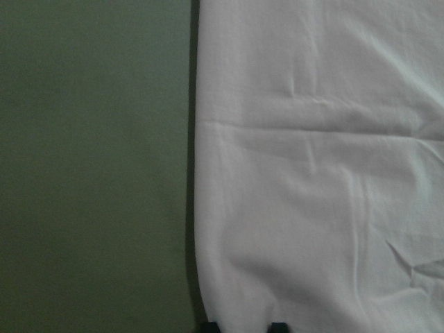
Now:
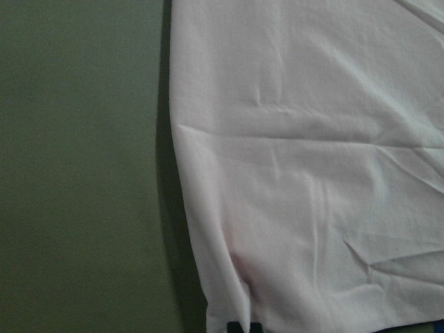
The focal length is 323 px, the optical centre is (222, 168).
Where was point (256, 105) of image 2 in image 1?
[290, 96]
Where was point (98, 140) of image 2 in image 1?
[125, 133]
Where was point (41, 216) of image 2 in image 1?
[66, 213]
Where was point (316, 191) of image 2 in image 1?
[354, 188]
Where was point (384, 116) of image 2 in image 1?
[426, 107]
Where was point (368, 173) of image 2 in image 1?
[409, 169]
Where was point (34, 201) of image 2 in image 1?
[59, 198]
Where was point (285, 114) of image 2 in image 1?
[321, 105]
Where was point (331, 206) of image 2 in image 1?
[372, 204]
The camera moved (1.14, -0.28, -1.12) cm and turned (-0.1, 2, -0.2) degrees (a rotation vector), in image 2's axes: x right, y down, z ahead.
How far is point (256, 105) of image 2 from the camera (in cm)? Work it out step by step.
In image 1: (290, 96)
Lens distortion: small
With the camera's turn undone = (290, 96) rotated by (0.1, -2, 0.2) degrees = (279, 96)
Disparity in x = 279 - 256 = 23 px
Pixels from centre = 279 - 222 = 57 px
Depth = (focal length · move right - pixels from centre · move ahead) / disparity = (323 · 1.14 - 57 · (-1.12)) / 23 = (368.22 - (-63.84)) / 23 = 432.06 / 23 = 18.8 cm
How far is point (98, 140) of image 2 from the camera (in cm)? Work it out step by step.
In image 1: (125, 133)
Lens distortion: small
With the camera's turn undone = (125, 133) rotated by (0.1, -2, 0.2) degrees = (113, 132)
Disparity in x = 113 - 98 = 15 px
Pixels from centre = 113 - 222 = -109 px
Depth = (focal length · move right - pixels from centre · move ahead) / disparity = (323 · 1.14 - (-109) · (-1.12)) / 15 = (368.22 - 122.08) / 15 = 246.14 / 15 = 16.4 cm
